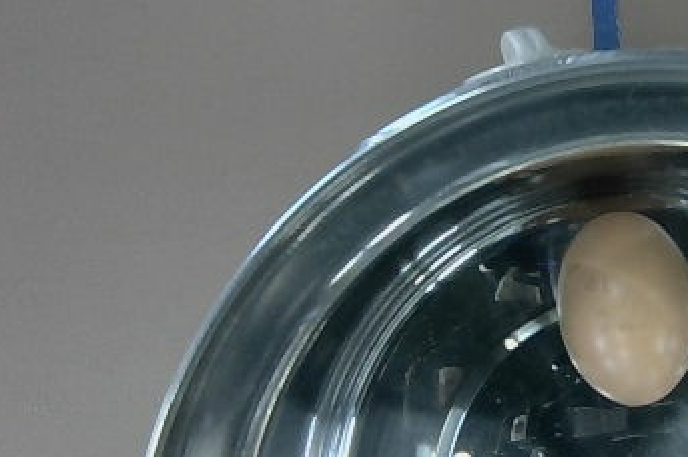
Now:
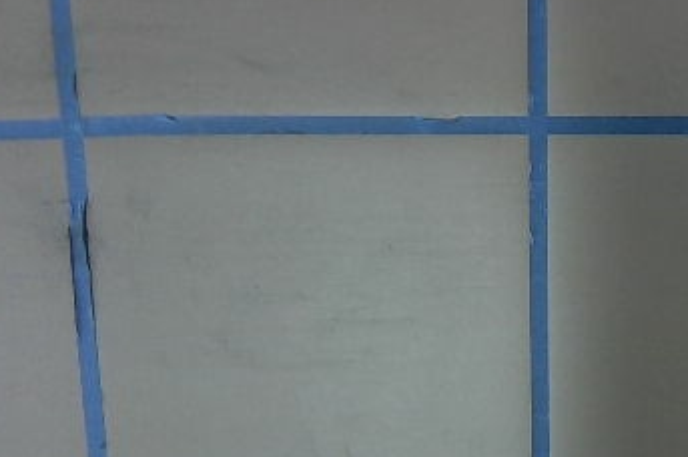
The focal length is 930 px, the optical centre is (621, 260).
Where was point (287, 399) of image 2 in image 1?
out of view
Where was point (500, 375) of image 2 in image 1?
out of view
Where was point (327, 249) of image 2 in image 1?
out of view
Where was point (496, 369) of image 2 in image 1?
out of view
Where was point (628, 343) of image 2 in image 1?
out of view
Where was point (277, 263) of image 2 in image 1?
out of view
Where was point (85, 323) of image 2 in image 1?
out of view
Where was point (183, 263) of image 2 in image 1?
out of view
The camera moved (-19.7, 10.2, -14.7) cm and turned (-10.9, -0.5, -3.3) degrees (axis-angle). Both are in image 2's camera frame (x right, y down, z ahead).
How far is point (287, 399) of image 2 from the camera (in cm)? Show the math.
Same point in image 1: out of view, so can't triangulate
Estimated depth: about 50.8 cm
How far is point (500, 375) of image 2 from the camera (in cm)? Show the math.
Same point in image 1: out of view, so can't triangulate
Estimated depth: about 51.2 cm
